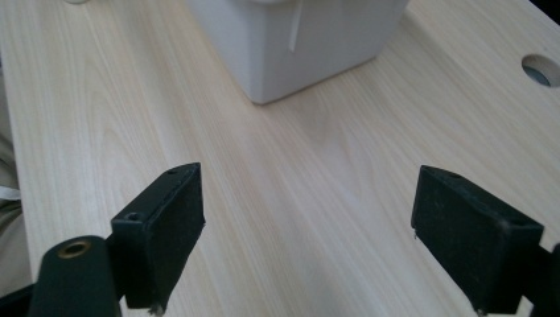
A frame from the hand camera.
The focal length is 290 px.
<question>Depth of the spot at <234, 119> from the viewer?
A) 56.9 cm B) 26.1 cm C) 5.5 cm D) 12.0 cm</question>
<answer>B) 26.1 cm</answer>
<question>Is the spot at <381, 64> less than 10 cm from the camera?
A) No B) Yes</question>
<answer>A) No</answer>
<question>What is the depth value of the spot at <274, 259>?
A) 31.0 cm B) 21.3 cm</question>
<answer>B) 21.3 cm</answer>
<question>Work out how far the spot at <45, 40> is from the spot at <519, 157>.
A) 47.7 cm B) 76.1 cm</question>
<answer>A) 47.7 cm</answer>
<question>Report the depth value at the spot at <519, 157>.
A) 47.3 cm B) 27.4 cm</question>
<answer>B) 27.4 cm</answer>
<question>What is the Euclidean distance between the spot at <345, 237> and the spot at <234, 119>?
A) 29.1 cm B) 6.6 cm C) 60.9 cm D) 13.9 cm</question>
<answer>D) 13.9 cm</answer>
